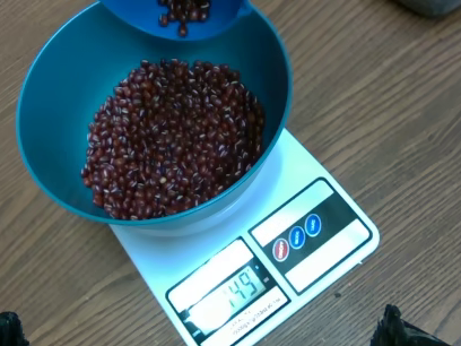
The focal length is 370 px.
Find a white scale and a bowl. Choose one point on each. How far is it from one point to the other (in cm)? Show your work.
White scale: at (234, 271), depth ≈ 25.5 cm
Bowl: at (96, 49), depth ≈ 26.3 cm
Gap across the image ≈ 18.7 cm
Depth gap = 26.3 − 25.5 = 0.8 cm
Distance = √(gap across the image² + depth gap²) = √(18.7² + 0.8²) = 18.7 cm
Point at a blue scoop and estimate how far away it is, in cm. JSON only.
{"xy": [141, 20], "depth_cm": 25.7}
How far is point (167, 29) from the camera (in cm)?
26.3
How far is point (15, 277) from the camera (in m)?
0.301
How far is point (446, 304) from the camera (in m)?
0.244
